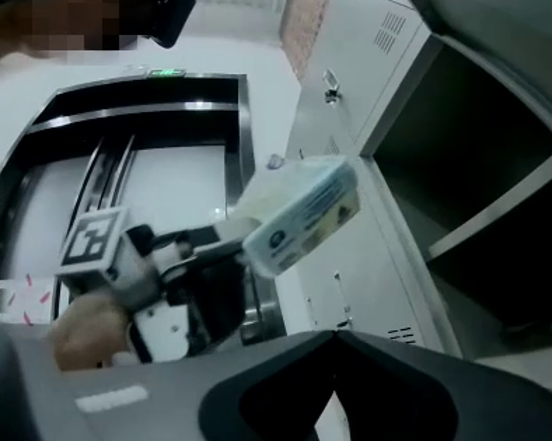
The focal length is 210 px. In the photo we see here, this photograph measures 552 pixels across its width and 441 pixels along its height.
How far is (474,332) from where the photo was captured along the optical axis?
21.6cm

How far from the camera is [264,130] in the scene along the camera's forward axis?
52.72 inches

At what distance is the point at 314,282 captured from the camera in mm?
650

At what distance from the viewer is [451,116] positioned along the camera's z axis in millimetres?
274

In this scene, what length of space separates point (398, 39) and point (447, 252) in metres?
0.34

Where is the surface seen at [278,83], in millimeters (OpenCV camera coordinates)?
(-34, -1202, 1719)

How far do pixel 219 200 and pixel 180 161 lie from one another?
423 millimetres

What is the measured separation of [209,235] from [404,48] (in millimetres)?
355

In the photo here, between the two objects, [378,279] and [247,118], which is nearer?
[378,279]

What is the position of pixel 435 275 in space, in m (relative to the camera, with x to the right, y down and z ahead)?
(0.241, 0.087, 0.260)

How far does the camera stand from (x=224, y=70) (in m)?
1.74

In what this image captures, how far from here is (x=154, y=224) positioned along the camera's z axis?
1.13 metres

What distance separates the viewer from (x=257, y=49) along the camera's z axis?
2.11m

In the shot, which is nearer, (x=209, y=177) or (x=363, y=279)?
(x=363, y=279)

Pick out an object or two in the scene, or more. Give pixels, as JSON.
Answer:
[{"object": "pack", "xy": [303, 214]}]

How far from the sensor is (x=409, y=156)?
0.36 m

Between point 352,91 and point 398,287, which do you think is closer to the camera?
point 398,287

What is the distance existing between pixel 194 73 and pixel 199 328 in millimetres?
2004
